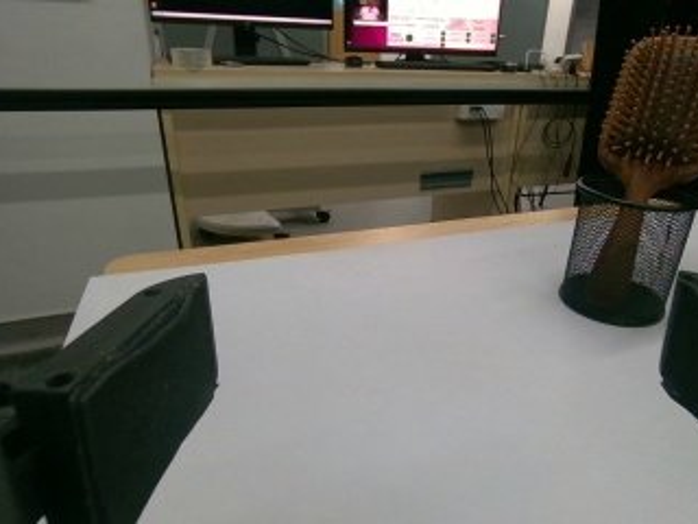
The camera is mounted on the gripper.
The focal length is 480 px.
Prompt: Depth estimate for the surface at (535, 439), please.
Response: 24.5 cm

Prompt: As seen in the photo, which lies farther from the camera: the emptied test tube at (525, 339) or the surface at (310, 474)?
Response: Emptied test tube not found

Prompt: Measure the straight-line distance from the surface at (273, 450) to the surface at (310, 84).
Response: 128.4 cm

